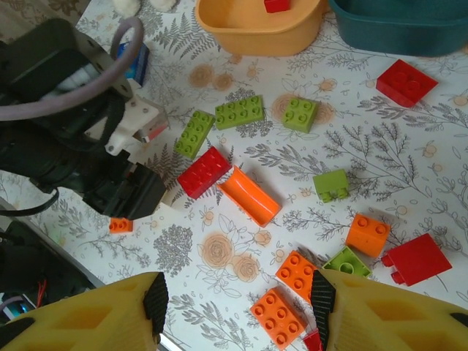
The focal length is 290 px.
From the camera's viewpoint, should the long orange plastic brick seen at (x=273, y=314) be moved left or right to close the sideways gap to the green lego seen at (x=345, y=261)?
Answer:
right
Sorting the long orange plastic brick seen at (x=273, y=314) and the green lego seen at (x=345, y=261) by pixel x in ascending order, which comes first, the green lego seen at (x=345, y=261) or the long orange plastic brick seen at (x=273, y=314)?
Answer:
the long orange plastic brick
